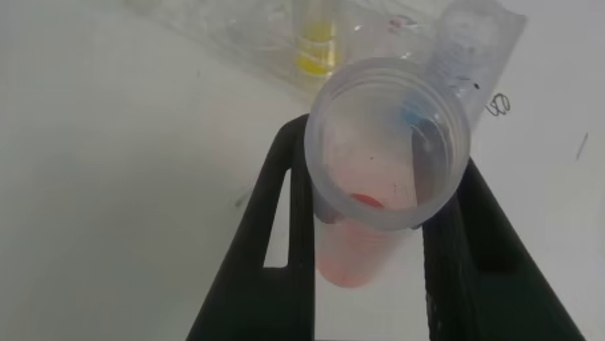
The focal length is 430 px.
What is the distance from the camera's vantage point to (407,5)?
31.0 centimetres

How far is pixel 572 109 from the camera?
290 millimetres

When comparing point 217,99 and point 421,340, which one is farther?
point 217,99

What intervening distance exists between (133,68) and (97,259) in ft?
0.42

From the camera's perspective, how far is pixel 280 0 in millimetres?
307

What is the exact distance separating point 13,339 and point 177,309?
9.5 centimetres

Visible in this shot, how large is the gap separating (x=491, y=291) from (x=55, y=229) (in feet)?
0.91

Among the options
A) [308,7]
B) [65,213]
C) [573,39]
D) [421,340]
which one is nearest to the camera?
[308,7]

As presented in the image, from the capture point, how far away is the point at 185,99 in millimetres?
298

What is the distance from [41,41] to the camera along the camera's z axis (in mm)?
312

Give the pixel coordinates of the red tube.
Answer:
(379,181)

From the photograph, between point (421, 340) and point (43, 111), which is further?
point (43, 111)

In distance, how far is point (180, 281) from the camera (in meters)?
0.27

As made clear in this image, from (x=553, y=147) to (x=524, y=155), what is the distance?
2.2 cm

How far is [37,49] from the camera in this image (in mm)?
310

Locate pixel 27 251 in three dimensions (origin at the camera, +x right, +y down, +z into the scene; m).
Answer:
(-0.168, 0.049, 0.276)

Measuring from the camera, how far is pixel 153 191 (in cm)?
28.3

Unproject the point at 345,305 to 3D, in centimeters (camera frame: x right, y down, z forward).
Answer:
(2.7, 8.2, 26.4)
